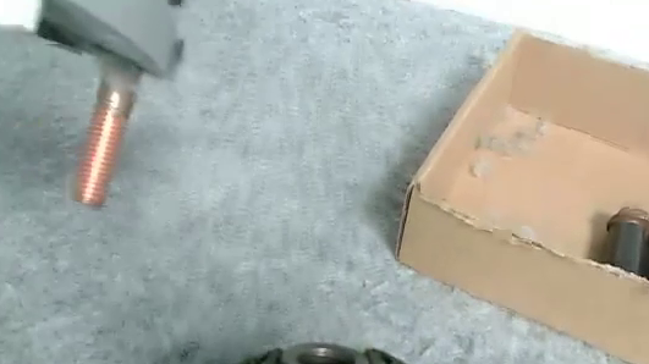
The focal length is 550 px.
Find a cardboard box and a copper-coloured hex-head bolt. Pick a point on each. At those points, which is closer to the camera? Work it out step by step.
Cardboard box: pixel (568, 136), depth ≈ 33.7 cm
Copper-coloured hex-head bolt: pixel (114, 103), depth ≈ 15.3 cm
Depths: 15.3 < 33.7
Closer to the camera: copper-coloured hex-head bolt
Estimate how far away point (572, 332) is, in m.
0.24
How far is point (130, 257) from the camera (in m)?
0.26
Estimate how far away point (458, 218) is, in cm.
22.3
